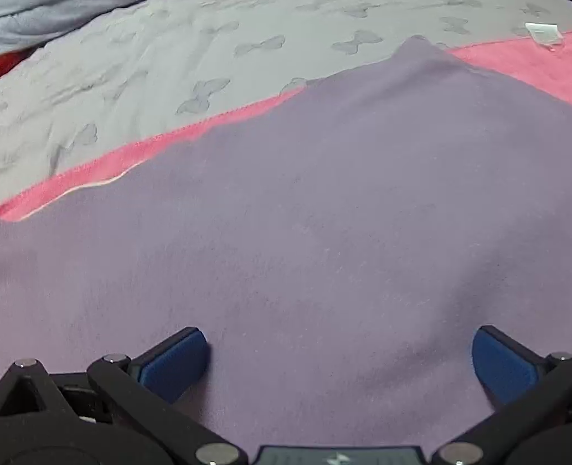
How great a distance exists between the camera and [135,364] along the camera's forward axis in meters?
0.104

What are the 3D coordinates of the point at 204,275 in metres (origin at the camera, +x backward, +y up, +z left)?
(-0.175, -0.018, 0.035)

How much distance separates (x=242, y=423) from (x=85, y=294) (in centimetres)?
10.1

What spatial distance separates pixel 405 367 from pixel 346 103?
183 mm

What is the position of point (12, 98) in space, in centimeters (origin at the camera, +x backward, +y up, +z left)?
(-44.5, 17.7, 37.4)

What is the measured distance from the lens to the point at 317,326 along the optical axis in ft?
0.482

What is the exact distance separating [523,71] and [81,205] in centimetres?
36.0

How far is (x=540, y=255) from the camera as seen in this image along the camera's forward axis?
0.497ft

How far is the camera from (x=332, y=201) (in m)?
0.195

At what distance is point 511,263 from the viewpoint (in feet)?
0.494

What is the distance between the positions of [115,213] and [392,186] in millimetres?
151

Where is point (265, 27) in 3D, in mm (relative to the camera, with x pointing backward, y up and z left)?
(-427, 230, 29)

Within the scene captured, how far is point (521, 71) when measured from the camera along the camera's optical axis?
0.301 metres

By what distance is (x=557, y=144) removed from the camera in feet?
0.625

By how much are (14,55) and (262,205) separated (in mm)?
667

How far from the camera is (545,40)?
1.140ft

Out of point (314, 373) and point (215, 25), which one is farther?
point (215, 25)

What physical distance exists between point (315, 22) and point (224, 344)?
38.9cm

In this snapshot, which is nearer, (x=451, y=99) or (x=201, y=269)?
(x=201, y=269)

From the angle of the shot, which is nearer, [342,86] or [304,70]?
[342,86]

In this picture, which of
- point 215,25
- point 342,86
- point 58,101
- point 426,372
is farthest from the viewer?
point 215,25

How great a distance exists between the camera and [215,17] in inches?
18.96

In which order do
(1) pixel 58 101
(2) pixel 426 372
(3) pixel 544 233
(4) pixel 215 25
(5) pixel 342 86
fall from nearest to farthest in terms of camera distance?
1. (2) pixel 426 372
2. (3) pixel 544 233
3. (5) pixel 342 86
4. (1) pixel 58 101
5. (4) pixel 215 25
